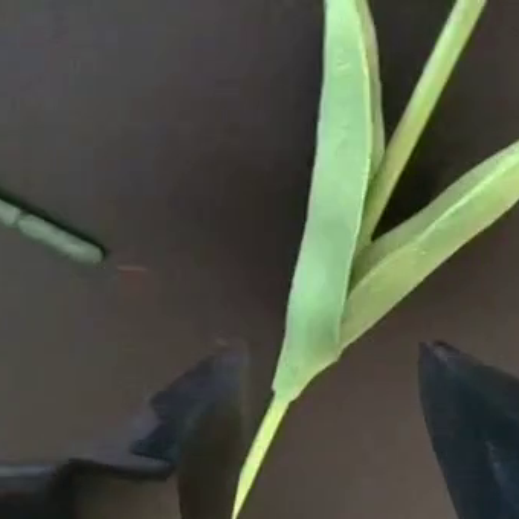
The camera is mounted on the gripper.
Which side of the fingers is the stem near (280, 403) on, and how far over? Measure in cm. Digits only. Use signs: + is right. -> -1.5
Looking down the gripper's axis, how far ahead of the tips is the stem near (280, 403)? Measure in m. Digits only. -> 0.014
